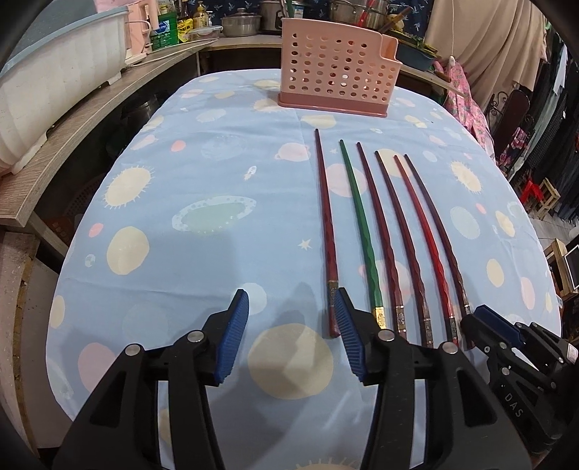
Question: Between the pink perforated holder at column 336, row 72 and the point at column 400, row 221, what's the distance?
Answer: 23.3 cm

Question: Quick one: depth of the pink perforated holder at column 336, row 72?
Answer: 25.4 cm

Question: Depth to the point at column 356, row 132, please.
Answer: 26.9 cm

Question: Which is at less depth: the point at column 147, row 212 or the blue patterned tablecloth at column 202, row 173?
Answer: the point at column 147, row 212

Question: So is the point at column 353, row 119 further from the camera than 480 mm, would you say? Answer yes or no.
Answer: no

